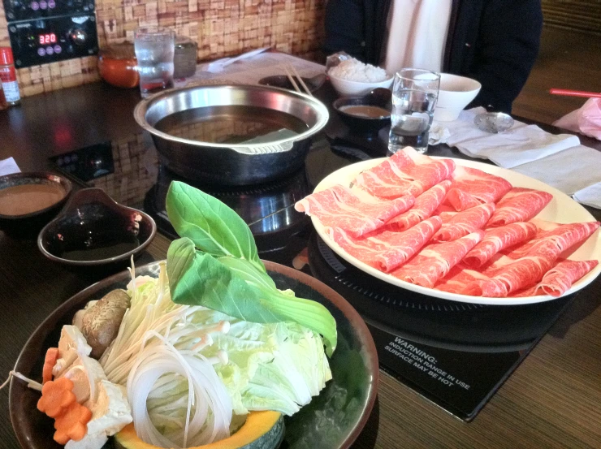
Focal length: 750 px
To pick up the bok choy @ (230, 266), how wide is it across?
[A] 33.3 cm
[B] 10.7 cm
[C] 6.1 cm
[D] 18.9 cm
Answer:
[C]
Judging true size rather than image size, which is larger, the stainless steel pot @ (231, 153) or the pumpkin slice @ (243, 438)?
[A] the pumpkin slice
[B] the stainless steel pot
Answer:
[B]
